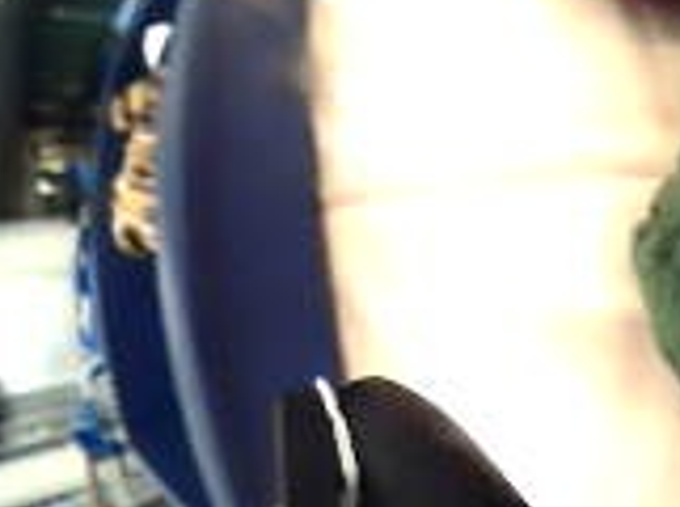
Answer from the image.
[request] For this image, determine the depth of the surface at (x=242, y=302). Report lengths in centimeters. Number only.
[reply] 12.9
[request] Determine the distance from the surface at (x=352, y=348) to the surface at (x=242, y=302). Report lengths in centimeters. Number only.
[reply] 7.5
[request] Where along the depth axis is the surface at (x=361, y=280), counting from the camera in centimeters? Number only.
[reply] 17.3
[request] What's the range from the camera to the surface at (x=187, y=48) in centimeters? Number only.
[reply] 11.9
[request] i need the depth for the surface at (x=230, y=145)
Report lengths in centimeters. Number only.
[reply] 13.5
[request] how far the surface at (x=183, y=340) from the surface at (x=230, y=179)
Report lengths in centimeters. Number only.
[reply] 6.7
